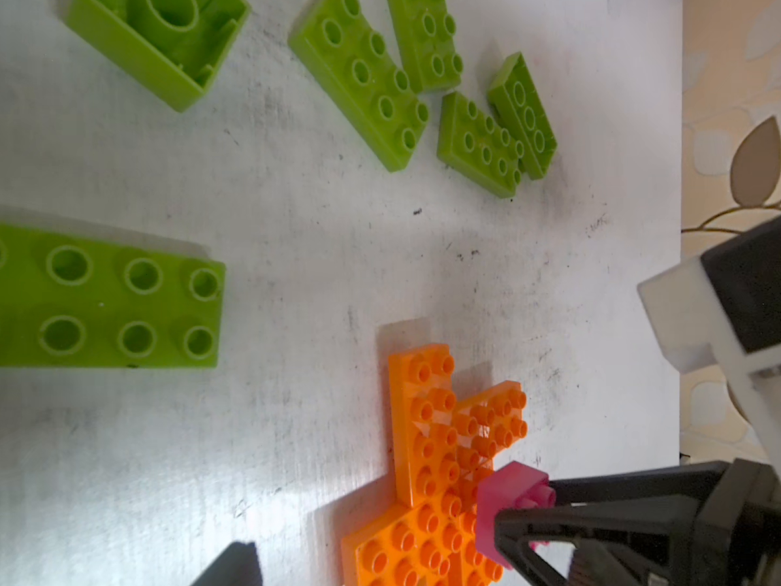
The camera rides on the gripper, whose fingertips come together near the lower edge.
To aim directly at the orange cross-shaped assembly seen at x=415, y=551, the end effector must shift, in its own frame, down.
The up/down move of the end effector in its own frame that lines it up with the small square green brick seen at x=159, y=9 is 10.4 cm up.
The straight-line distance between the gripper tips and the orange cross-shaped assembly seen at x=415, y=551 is 10.9 cm.
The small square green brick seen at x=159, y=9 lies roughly 14.5 cm from the fingertips.
